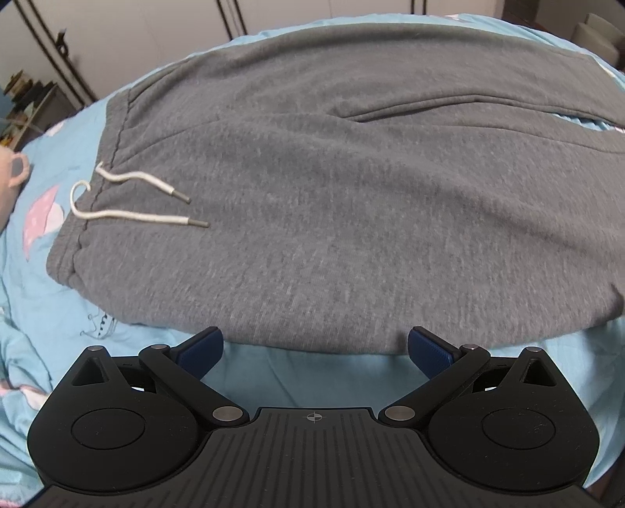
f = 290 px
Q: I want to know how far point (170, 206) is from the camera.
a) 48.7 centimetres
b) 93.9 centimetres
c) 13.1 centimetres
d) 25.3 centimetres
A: d
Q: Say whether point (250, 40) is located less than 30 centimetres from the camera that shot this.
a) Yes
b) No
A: b
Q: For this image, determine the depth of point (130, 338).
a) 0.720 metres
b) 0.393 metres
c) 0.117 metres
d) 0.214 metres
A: d
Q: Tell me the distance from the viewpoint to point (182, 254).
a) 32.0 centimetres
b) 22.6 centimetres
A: b
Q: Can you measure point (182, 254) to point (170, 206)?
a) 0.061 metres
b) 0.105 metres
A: a
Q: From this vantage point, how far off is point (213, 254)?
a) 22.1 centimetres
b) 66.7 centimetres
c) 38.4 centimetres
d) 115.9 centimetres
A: a
